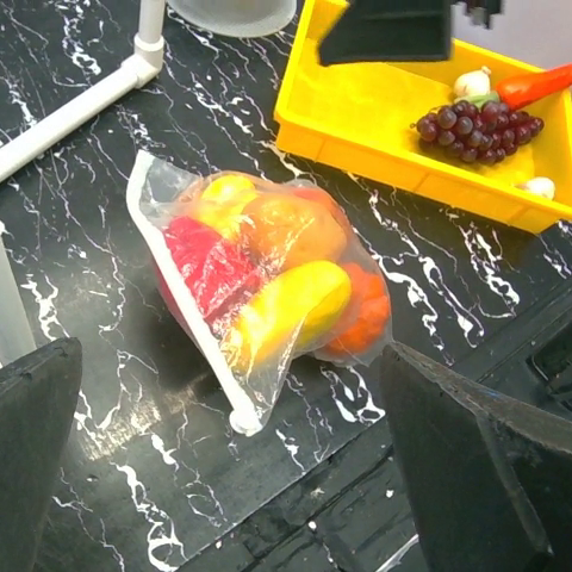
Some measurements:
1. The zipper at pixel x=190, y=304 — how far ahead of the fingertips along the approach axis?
Around 13.5 centimeters to go.
